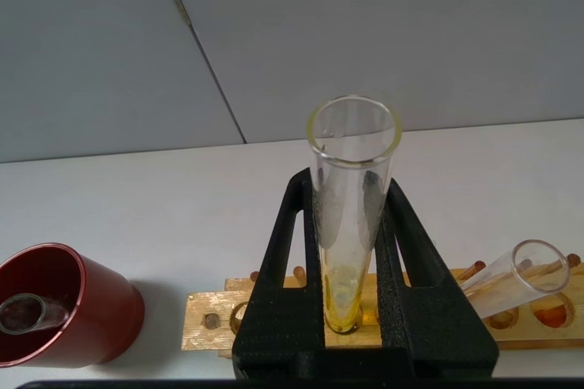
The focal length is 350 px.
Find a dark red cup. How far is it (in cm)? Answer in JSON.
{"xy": [99, 308], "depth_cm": 24.6}
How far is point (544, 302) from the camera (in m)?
0.202
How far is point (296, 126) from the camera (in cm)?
37.0
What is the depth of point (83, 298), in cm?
23.2
